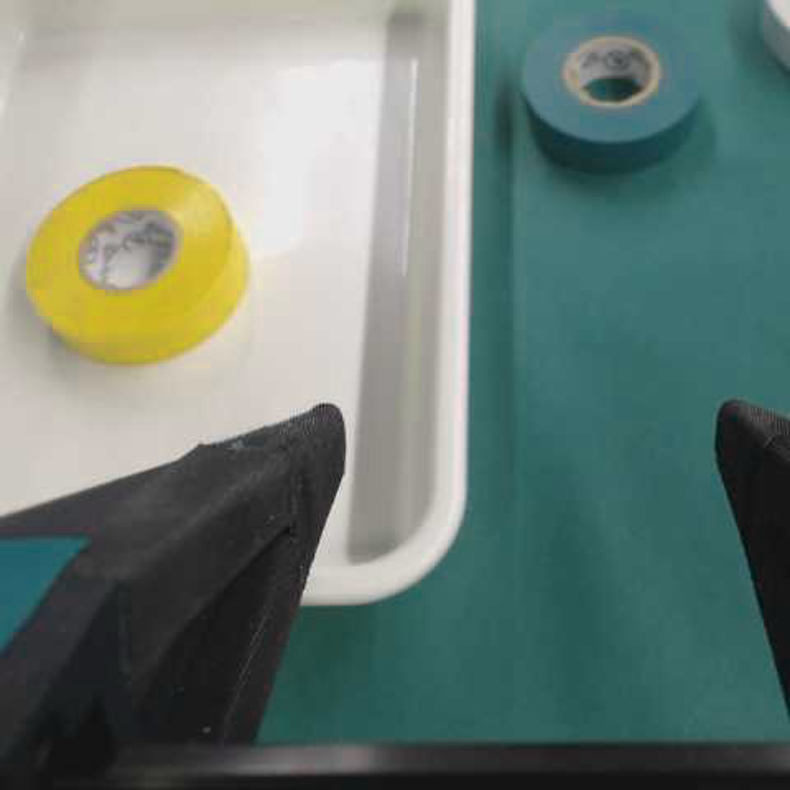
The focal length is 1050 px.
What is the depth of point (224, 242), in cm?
37.3
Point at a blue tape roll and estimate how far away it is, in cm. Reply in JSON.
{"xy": [613, 91], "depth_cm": 41.9}
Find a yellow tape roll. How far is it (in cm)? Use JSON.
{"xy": [137, 272], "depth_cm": 37.7}
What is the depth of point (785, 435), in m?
0.14
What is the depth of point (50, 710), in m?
0.09
